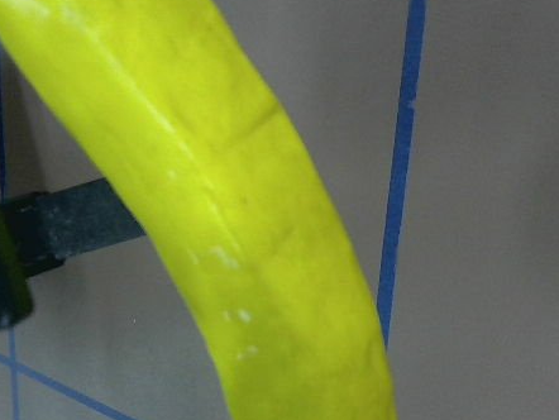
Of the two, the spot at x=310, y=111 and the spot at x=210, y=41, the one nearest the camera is the spot at x=210, y=41.
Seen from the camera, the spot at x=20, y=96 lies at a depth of 0.53m.
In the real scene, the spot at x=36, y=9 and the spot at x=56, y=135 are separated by 0.44m, point to point.
